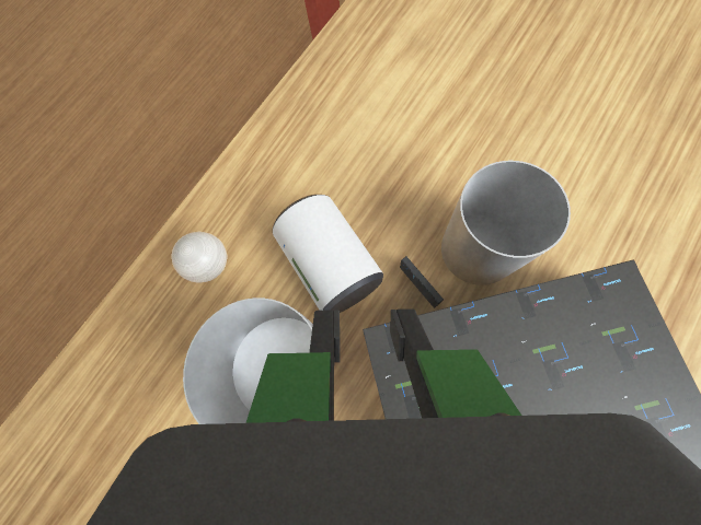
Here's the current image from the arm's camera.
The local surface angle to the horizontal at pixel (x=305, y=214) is 3°.
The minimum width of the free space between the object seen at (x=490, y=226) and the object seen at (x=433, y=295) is 3cm.
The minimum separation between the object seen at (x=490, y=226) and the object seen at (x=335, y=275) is 7cm.
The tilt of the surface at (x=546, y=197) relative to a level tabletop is 89°.
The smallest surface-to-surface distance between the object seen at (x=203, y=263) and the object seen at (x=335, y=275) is 6cm.
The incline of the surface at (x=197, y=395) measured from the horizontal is 89°.
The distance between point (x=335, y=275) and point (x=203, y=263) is 15cm.
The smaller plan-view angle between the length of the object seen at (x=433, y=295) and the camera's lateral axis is 53°.
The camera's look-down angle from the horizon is 74°.
